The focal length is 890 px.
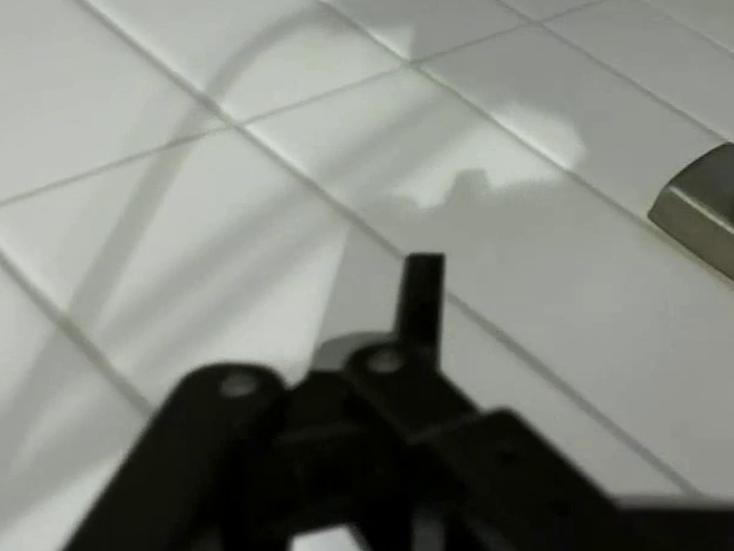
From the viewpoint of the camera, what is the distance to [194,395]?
116mm

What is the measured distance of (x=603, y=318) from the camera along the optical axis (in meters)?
0.25

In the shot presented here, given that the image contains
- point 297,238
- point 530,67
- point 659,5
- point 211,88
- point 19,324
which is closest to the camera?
point 19,324

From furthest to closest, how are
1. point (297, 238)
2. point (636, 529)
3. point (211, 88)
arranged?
point (211, 88) > point (297, 238) > point (636, 529)

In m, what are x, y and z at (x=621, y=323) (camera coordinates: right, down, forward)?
(0.073, 0.014, 0.248)

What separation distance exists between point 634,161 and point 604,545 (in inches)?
9.90

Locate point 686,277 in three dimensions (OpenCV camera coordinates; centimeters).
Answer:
(10.0, 0.1, 26.8)

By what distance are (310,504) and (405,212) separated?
0.15 m

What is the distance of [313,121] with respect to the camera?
0.29 metres

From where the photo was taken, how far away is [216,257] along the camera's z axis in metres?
0.24

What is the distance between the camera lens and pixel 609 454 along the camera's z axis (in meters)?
0.21

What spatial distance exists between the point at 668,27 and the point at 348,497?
346 mm

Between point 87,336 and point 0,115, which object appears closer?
point 87,336

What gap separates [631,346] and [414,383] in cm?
14.1

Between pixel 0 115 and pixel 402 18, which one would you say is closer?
pixel 0 115

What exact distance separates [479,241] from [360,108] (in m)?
0.07

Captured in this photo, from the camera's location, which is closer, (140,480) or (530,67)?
(140,480)

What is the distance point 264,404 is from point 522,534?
0.136 feet

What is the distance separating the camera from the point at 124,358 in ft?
0.68

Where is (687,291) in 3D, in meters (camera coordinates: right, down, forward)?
(0.099, 0.005, 0.264)

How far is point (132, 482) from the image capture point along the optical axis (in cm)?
10.1

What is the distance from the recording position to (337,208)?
0.26m

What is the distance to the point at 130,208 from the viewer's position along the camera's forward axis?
0.794 feet
